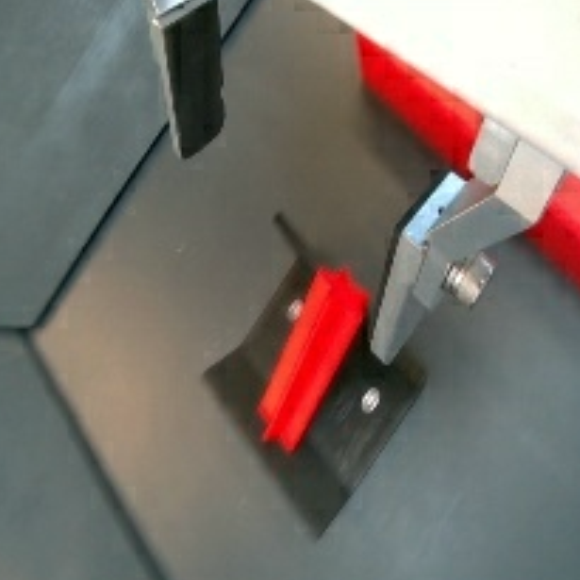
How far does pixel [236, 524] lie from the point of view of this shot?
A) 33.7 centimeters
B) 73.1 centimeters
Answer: A)
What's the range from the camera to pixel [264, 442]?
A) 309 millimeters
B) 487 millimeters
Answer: A)
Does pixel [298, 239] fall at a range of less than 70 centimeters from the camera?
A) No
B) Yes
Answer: B)
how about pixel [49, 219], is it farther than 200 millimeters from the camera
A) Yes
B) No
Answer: A)
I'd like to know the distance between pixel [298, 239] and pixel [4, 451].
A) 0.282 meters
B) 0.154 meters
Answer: A)
